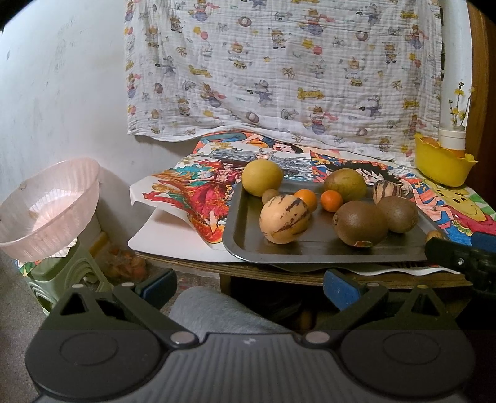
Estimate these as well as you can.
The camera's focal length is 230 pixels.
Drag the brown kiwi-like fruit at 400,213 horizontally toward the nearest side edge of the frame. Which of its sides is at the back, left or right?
left

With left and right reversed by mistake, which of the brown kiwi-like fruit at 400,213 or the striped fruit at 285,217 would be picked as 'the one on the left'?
the brown kiwi-like fruit

